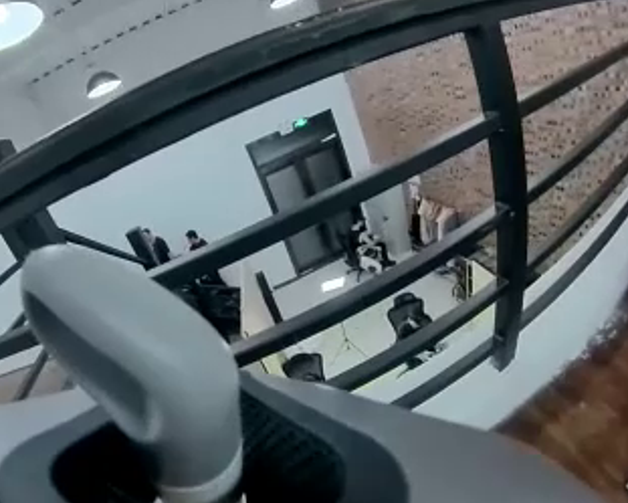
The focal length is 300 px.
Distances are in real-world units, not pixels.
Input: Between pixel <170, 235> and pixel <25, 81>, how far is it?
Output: Roughly 11.9 feet
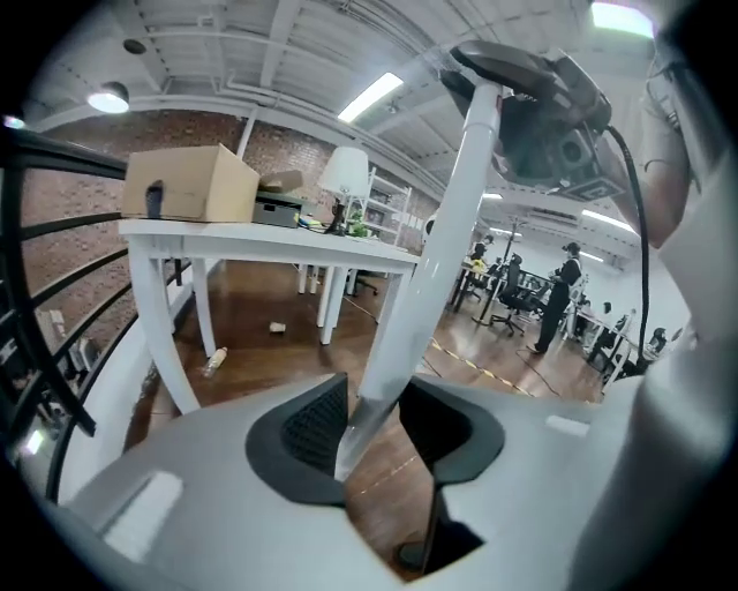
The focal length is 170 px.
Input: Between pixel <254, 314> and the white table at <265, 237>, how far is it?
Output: Roughly 4.1 feet
